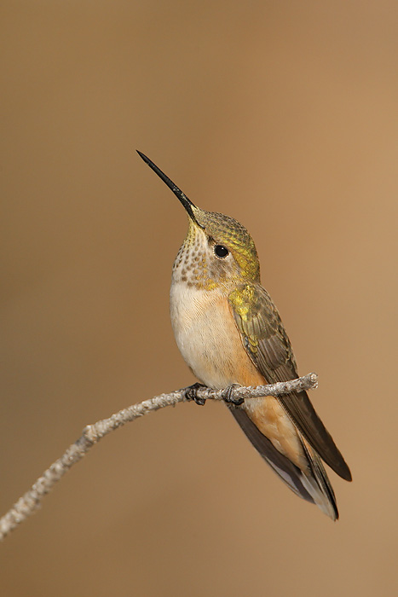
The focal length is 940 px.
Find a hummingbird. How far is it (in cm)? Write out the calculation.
Pixel: (245, 349)
Opposite edges: (138, 152), (332, 518)
Apparent size = sqrt((332 - 138)^2 + (518 - 152)^2) = 414 px
Physical size: about 8.4 cm
Distance from the camera = focal length * physical size / apparent size = 940 * 8.4 / 414 = 19.1 cm
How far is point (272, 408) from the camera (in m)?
0.201
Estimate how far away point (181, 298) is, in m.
0.189
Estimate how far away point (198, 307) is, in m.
0.188
